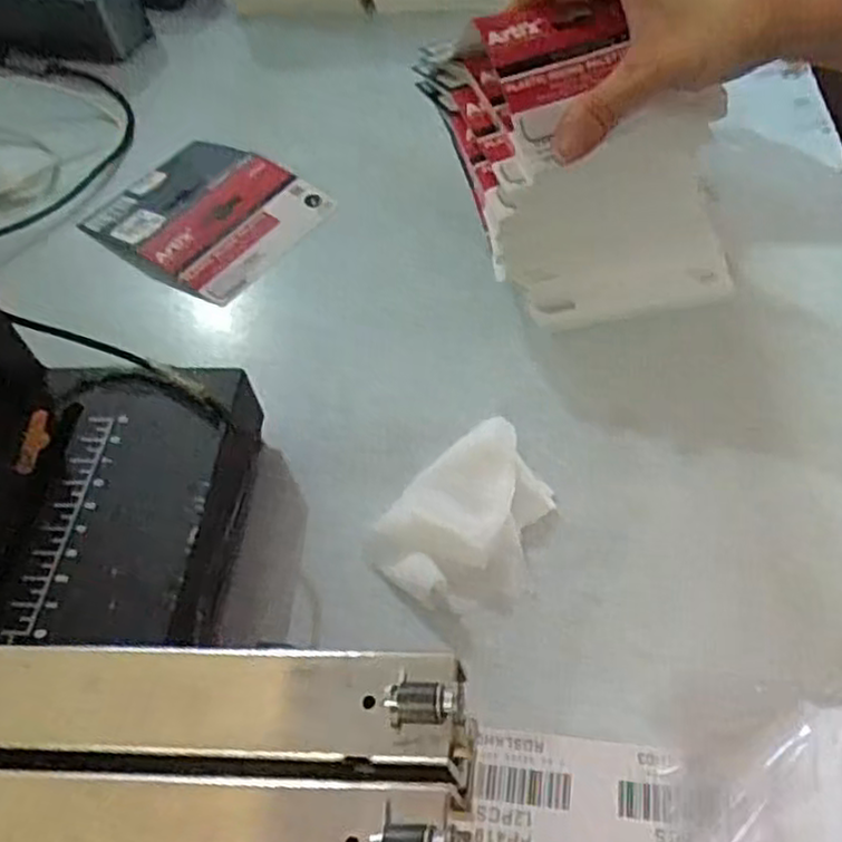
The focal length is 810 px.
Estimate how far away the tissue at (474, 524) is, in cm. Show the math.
Opposite edges: (515, 429), (376, 570)
Physical size ≈ 8.1 cm
Size in pixels = √((515 − 376)² + (570 − 429)²) = 198 px
Distance = focal length × physical size ÷ size in pixels = 810 × 8.1 ÷ 198 = 33.1 cm
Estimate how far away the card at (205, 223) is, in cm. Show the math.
Opposite edges: (81, 226), (330, 203)
Physical size ≈ 14.8 cm
Size in pixels = √((330 − 81)² + (226 − 203)²) = 250 px
Distance = focal length × physical size ÷ size in pixels = 810 × 14.8 ÷ 250 = 48.0 cm
